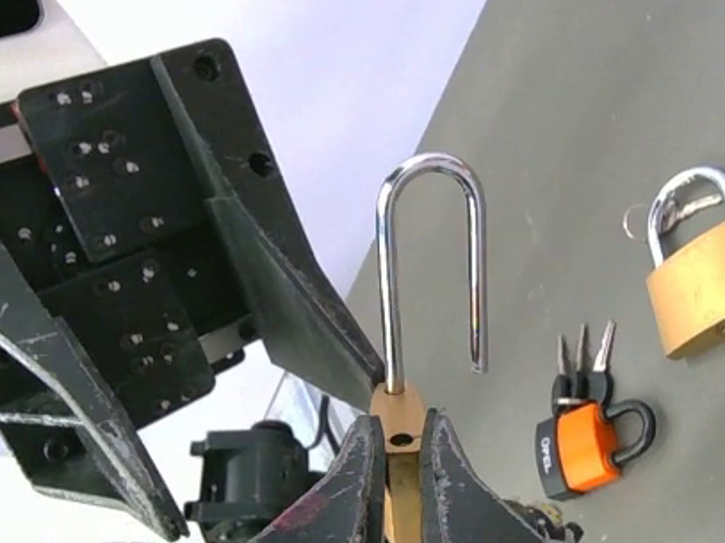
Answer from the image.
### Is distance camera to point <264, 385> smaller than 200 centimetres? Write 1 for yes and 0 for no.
1

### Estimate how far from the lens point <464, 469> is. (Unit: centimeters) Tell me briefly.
Close to 10.9 centimetres.

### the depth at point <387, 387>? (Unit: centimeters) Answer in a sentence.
Point <387, 387> sits about 15.6 centimetres away.

